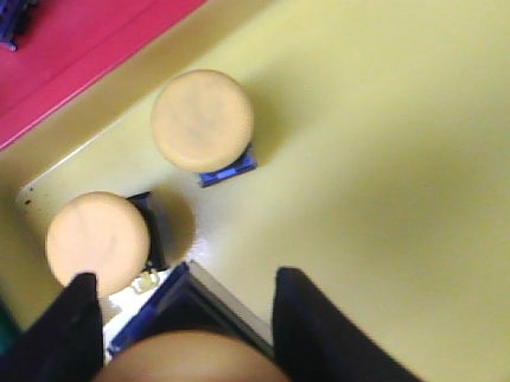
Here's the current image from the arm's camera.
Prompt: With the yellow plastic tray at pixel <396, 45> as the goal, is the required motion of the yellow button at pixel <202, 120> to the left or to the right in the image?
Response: Right

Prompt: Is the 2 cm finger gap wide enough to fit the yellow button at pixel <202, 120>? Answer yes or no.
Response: No

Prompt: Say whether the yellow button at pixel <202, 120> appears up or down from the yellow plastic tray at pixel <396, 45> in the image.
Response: Down

